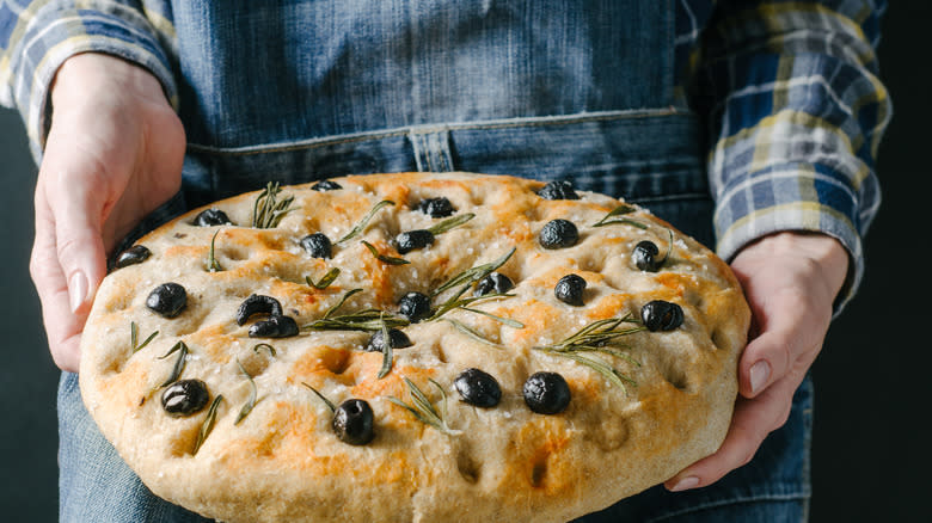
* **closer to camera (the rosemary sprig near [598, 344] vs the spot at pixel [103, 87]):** the rosemary sprig near [598, 344]
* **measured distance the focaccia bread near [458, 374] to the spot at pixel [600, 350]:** 6.7 centimeters
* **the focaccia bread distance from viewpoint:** 52.1 centimeters
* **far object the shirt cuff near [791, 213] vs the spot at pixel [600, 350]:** the shirt cuff near [791, 213]
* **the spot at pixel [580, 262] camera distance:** 59.2 centimeters
